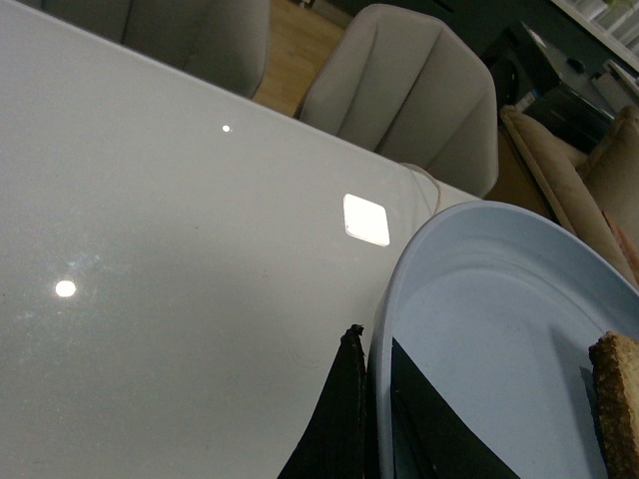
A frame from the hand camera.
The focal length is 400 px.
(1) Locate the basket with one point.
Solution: Not found.
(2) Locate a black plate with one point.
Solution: No black plate visible.
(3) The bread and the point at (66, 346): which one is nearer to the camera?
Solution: bread
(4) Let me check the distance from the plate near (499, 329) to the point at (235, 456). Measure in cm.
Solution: 26.4
